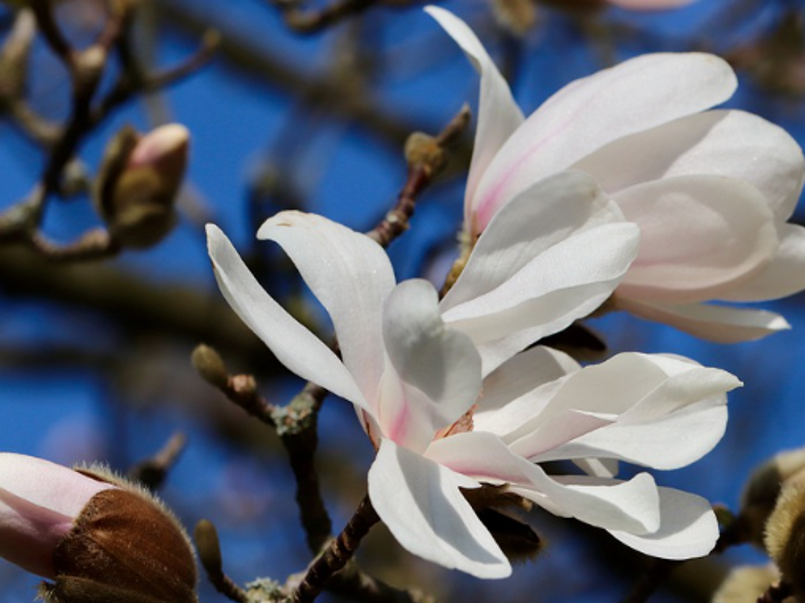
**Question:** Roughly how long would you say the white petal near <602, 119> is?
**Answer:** Roughly 4.9 centimetres.

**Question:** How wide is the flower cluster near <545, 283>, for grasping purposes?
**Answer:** Roughly 9.3 centimetres.

